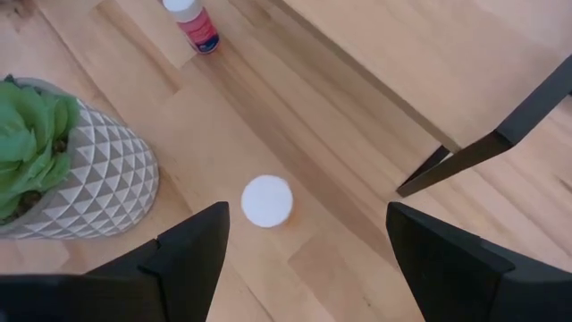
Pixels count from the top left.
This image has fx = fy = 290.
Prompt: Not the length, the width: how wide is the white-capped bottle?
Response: 45mm

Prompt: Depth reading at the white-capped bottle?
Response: 251mm

